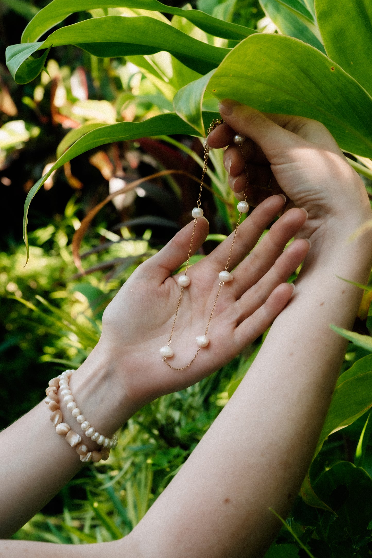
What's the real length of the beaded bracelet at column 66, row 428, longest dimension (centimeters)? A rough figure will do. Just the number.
8

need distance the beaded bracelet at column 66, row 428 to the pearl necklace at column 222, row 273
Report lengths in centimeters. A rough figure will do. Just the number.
18

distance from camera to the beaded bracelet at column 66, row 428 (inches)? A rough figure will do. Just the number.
18

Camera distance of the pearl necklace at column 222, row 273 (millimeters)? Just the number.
460

